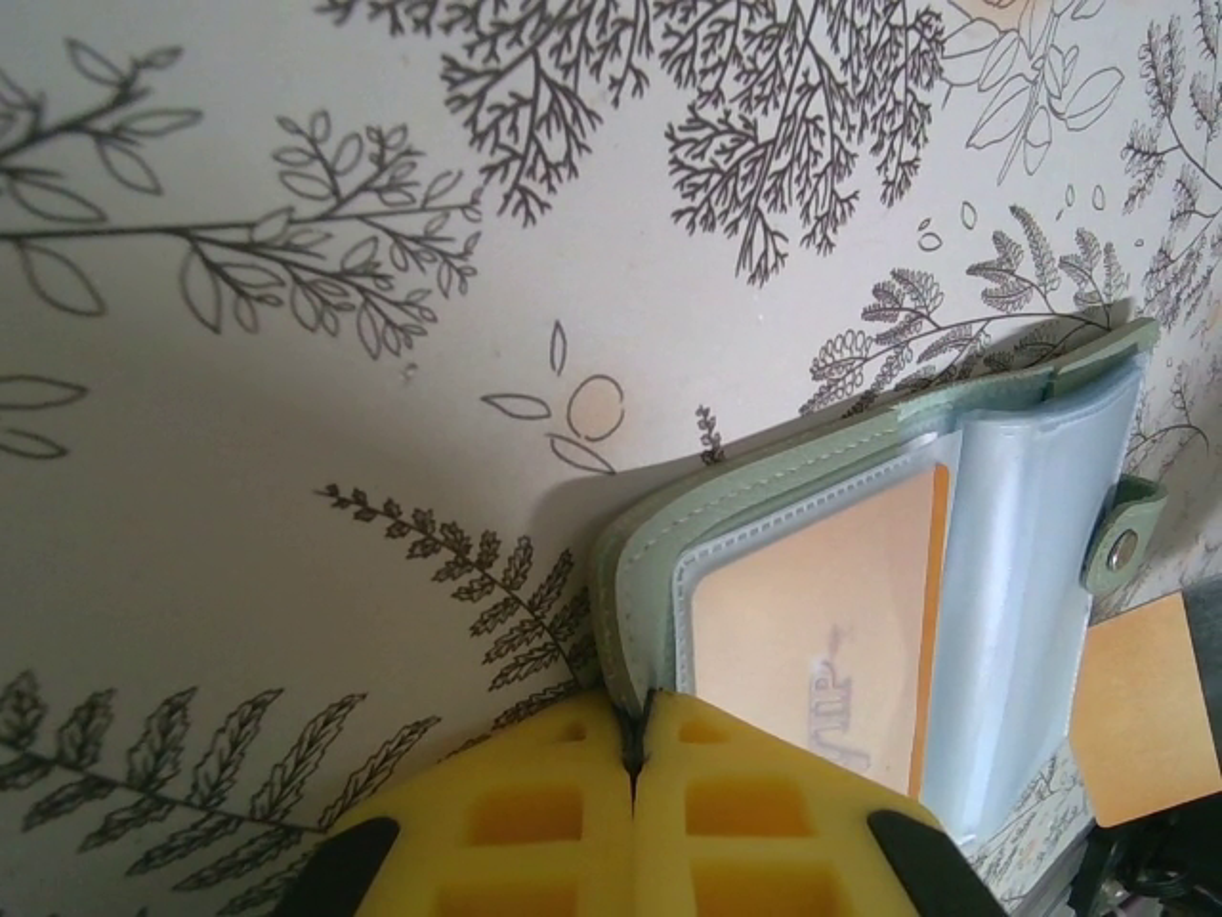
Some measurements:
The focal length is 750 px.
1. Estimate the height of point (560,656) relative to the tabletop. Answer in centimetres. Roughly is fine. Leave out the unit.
0
